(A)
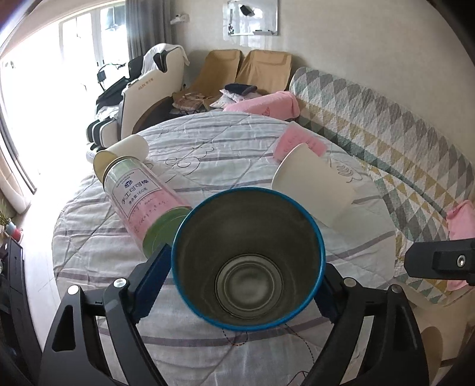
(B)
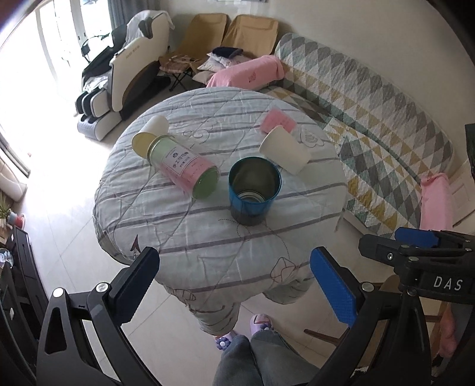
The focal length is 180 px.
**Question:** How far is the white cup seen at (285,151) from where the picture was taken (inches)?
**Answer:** 13.0

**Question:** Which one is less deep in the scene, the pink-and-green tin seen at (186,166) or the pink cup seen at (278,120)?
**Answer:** pink-and-green tin

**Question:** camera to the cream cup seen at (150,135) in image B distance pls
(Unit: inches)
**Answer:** 12.7

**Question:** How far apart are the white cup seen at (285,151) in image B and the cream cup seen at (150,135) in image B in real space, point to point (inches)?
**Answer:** 10.4

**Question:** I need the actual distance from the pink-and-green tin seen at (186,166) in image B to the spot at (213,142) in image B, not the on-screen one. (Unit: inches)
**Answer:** 5.3

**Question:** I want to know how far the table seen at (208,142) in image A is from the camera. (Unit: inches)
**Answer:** 13.4

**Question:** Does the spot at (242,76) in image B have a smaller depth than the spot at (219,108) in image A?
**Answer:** Yes

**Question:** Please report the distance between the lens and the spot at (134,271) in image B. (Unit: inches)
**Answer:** 3.2

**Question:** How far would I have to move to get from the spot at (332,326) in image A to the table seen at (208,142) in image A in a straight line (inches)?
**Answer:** 13.6

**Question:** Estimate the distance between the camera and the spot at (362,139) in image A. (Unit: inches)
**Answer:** 36.1

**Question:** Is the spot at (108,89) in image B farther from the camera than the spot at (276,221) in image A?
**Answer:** Yes

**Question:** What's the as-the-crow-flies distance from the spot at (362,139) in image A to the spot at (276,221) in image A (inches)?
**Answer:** 47.5

